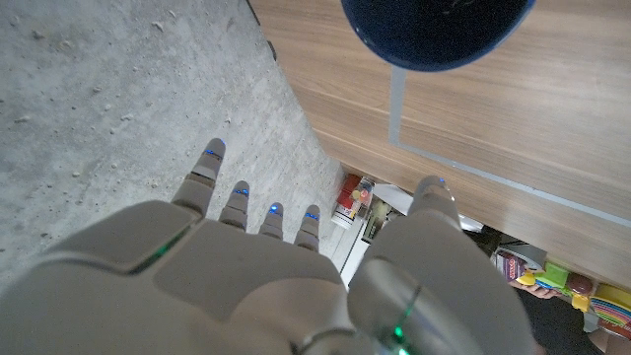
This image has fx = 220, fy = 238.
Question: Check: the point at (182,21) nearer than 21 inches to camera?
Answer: yes

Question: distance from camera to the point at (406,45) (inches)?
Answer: roughly 5.2 inches

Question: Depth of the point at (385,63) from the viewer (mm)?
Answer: roughly 279 millimeters

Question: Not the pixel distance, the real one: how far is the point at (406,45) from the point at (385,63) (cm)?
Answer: roughly 16.5 centimeters

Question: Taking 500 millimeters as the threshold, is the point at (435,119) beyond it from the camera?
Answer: no

